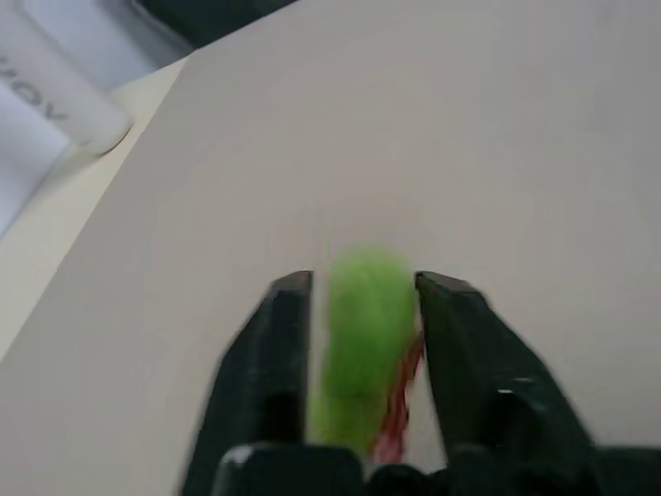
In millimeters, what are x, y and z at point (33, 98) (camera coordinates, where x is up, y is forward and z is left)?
(188, 491, 360)

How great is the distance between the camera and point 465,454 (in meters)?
0.063

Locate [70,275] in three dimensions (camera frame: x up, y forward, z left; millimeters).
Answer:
(-22, 381, 243)

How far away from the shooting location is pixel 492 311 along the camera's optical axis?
79 millimetres

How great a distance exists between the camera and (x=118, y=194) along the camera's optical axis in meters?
0.436

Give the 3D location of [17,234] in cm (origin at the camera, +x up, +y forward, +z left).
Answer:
(2.4, 52.9, 40.9)

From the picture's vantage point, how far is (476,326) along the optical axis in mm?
76

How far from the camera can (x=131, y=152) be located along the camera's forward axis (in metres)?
0.490

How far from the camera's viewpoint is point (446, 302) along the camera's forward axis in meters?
0.082

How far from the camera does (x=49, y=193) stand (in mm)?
560

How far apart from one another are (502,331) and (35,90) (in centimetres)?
59.2

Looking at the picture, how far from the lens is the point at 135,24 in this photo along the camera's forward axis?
0.818m

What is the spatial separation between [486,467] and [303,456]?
0.027 metres

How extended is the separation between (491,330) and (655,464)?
0.029m

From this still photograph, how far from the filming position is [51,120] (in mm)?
520
